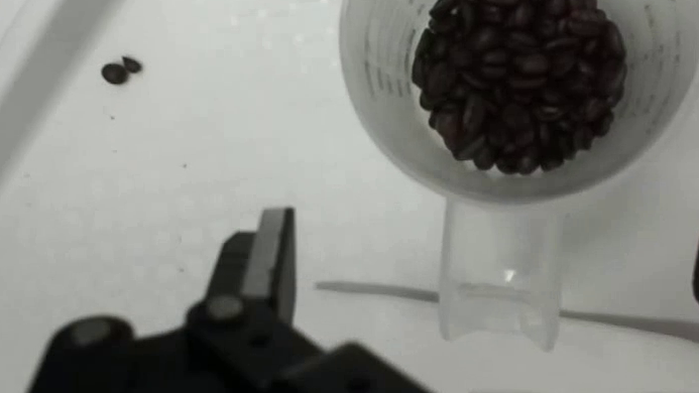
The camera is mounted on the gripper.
**Depth of the surface at (489,126) from the viewer (cm)? A rough figure will do. Spell it out.**
twenty-one centimetres

**Depth of the surface at (110,113) from the viewer (cm)? A rough figure will do. Spell it out.**
twenty-eight centimetres

**Depth of the surface at (633,372) from the viewer (cm)? A rough figure will do. Spell it out.**
twenty-four centimetres

**Depth of the surface at (283,91) from the viewer (cm)? A rough figure will do. Spell it out.**
twenty-seven centimetres

**Depth of the surface at (144,300) from the viewer (cm)? A rough figure will do. Spell it out.**
twenty-eight centimetres

**Depth of the surface at (333,253) from the viewer (cm)? A rough figure will do. Spell it out.**
twenty-seven centimetres

**Is the surface at (333,263) out past 17 centimetres from the camera? Reply YES or NO.**
YES

